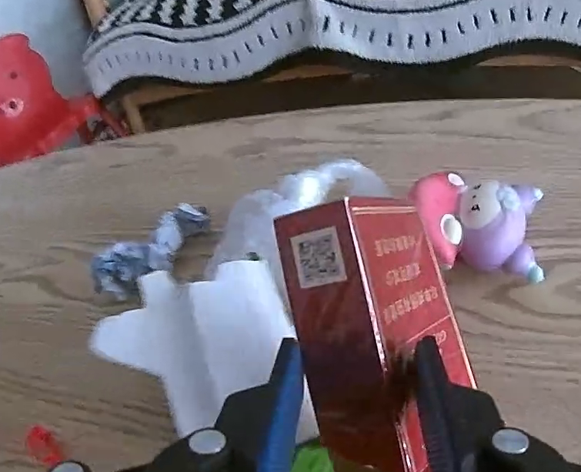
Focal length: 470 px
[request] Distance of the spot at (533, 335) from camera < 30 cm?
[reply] yes
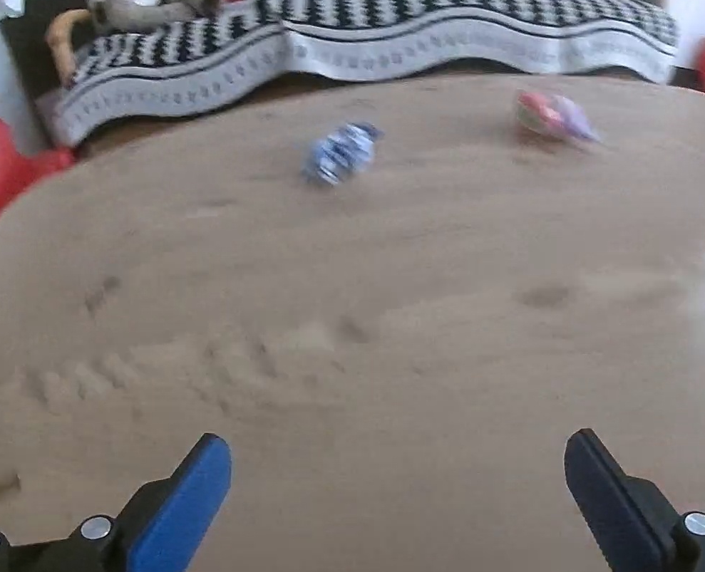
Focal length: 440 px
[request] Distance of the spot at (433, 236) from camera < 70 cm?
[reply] yes
